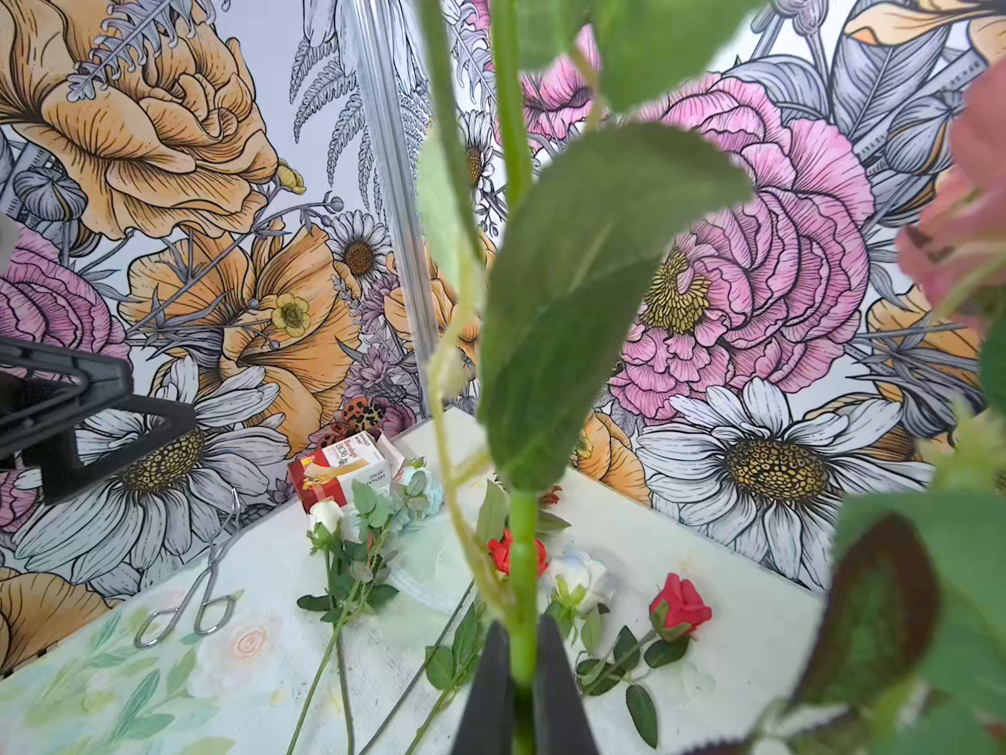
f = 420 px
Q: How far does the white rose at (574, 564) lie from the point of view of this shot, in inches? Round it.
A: 19 inches.
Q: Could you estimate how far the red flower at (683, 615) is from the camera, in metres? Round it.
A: 0.45 metres.
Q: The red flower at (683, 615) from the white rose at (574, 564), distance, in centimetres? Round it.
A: 12 centimetres.
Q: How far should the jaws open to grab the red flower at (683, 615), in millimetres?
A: 57 millimetres.
